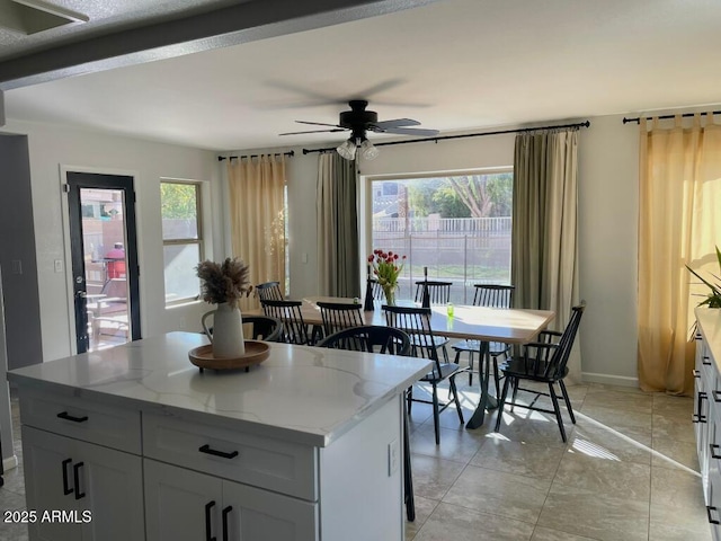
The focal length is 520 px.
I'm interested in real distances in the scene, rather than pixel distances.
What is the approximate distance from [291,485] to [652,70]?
330 cm

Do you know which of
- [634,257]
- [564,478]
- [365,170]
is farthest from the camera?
[365,170]

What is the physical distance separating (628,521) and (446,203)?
3.61 meters

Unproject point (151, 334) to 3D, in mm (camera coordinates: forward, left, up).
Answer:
(5820, 2354, -717)

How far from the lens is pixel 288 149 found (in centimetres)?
624

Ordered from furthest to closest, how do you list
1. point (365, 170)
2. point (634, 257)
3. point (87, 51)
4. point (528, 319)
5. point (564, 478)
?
point (365, 170) → point (634, 257) → point (528, 319) → point (564, 478) → point (87, 51)

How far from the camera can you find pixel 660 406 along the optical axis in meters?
4.14

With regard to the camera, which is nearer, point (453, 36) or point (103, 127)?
point (453, 36)

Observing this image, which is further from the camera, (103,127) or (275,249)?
(275,249)

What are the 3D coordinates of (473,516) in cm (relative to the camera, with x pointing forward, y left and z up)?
(263, -58, -125)

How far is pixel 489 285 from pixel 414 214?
140cm

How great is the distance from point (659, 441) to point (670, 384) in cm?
115

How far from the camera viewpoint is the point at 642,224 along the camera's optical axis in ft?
14.6

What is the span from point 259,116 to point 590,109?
283cm

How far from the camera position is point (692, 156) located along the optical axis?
4.24 metres

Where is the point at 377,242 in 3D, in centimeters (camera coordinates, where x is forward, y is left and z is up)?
(597, -20, 32)

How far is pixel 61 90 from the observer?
11.6 feet

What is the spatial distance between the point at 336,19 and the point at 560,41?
1.34 m

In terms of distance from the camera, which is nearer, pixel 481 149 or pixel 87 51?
pixel 87 51

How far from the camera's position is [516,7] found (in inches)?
88.7

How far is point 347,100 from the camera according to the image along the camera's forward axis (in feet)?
12.8

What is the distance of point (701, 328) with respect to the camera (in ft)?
9.28

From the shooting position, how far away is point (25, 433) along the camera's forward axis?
2.04 m
